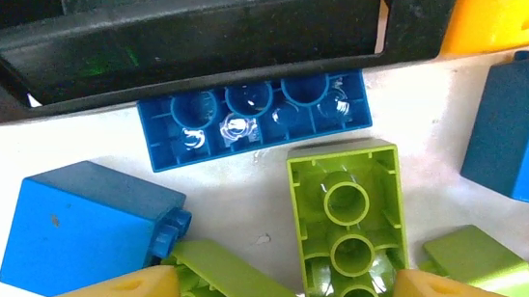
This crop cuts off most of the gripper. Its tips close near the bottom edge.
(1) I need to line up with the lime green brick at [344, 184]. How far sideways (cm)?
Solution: That's 1.6 centimeters to the right.
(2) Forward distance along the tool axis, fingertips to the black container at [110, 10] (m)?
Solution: About 0.020 meters.
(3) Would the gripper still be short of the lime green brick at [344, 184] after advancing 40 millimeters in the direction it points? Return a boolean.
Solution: False
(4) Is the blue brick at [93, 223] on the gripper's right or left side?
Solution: That's left.
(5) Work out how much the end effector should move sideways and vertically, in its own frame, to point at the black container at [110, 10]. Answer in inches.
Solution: Move 1.6 inches to the left and 2.5 inches up.
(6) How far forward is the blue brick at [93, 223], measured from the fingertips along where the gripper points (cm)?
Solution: About 1.6 centimeters.
